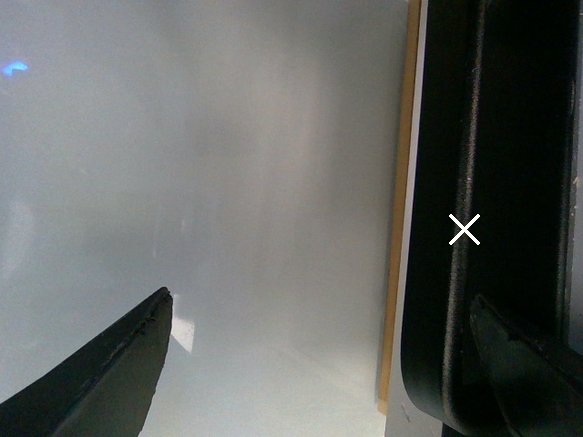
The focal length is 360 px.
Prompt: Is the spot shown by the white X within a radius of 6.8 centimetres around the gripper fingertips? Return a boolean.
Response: True

